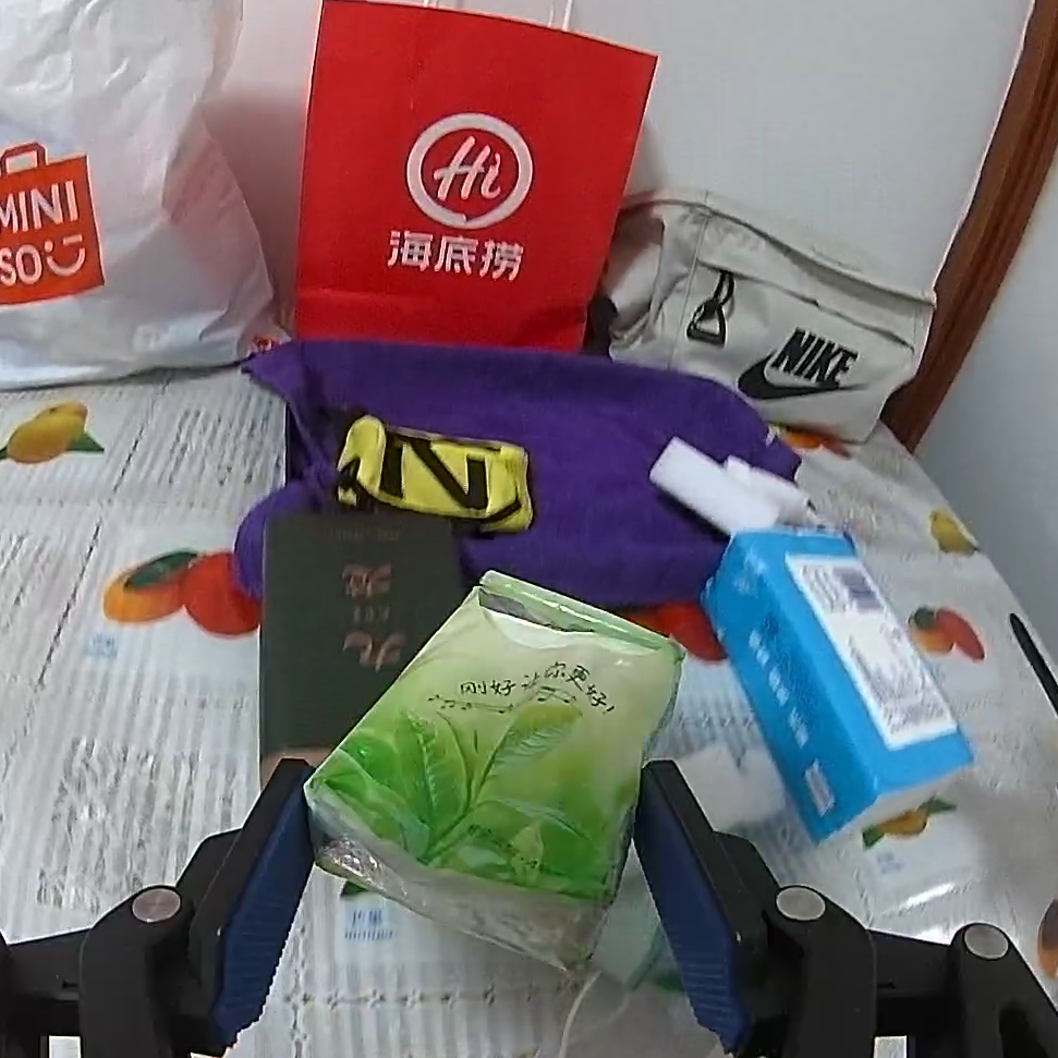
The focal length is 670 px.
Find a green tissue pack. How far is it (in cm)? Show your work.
Pixel: (484, 792)
Opposite edges: (369, 710), (635, 808)
Span in the image = √((635 − 369)² + (808 − 710)²) = 283 px
Physical span ≈ 5.0 cm
Depth = focal length × physical span / span in the image = 670 × 5.0 / 283 = 11.8 cm
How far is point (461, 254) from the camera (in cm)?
43.3
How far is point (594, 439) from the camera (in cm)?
45.6
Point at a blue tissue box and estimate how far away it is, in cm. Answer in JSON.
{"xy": [853, 714], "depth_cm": 25.7}
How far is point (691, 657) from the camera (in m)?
0.340
